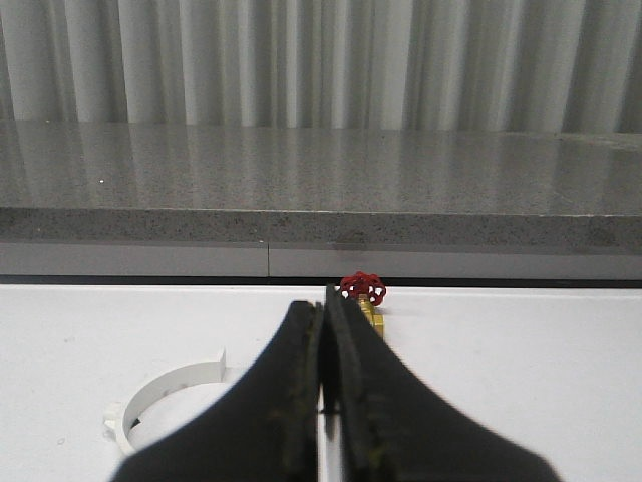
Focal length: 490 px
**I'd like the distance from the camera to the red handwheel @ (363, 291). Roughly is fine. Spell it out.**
five hundred twenty-nine millimetres

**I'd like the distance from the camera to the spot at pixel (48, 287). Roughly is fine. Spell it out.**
five hundred eighty-eight millimetres

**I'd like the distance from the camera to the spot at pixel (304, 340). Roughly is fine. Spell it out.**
ninety-nine millimetres

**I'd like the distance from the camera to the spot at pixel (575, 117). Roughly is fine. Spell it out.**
one thousand one hundred thirty-six millimetres

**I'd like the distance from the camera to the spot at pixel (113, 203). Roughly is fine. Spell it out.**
five hundred seventy-eight millimetres

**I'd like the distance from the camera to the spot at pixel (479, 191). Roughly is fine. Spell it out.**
six hundred fifty millimetres

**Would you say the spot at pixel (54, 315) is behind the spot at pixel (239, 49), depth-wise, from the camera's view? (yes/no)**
no

